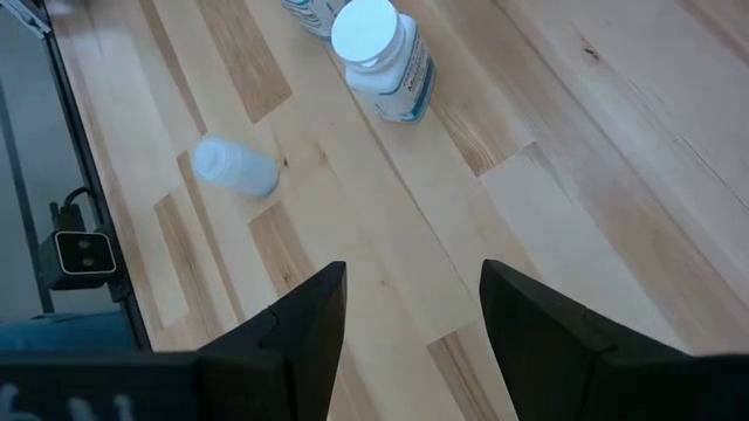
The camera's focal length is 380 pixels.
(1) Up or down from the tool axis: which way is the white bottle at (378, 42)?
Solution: Up.
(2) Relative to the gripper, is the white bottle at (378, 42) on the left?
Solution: Yes.
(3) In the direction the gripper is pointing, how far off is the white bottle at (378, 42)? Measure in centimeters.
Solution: 12.7 cm.
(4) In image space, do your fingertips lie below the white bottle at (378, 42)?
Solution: Yes.
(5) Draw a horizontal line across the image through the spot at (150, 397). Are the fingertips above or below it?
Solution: Above.
